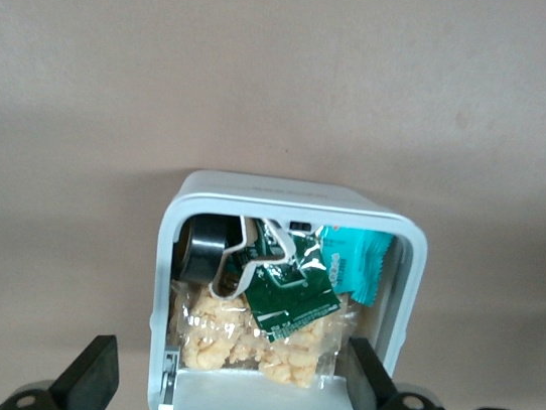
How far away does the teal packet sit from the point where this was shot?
Looks like 23.8 cm.
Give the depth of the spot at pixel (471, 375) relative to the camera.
Close to 40.0 cm.
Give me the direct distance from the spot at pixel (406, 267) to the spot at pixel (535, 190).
Around 21.5 cm, point to point.
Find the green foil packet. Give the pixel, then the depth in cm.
(288, 297), 23.6 cm
